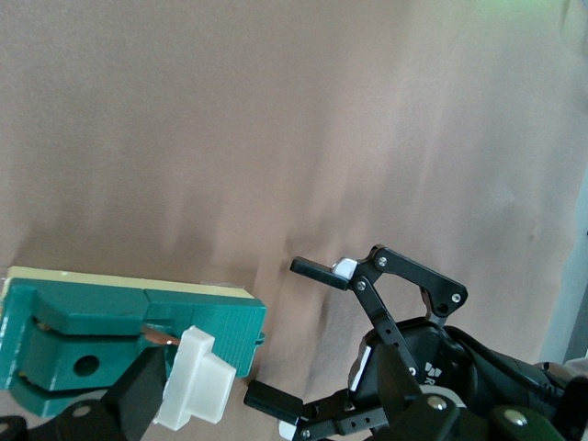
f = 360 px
Quick one: the block at (x=120, y=325) or pixel (x=556, y=94), which is farther out from the camera?
pixel (x=556, y=94)
Nearer to camera: pixel (x=485, y=84), or the toggle at (x=197, y=377)?
the toggle at (x=197, y=377)
how about pixel (x=16, y=162), is it farther than 96 millimetres from the camera
yes
From the camera, how far is pixel (x=20, y=228), in millimeters? Say it as you would aloud.
one hundred fifty-four millimetres
Need depth of pixel (x=222, y=166) from the camera. [millimeters] Say it as you would aloud.
two hundred three millimetres
What's the depth of pixel (x=145, y=103) in this frame, in millimeters? Say it as you would aloud.
one hundred seventy-three millimetres
What is the depth value of pixel (x=113, y=161), in millimeters? Say it as you would aloud.
one hundred seventy millimetres
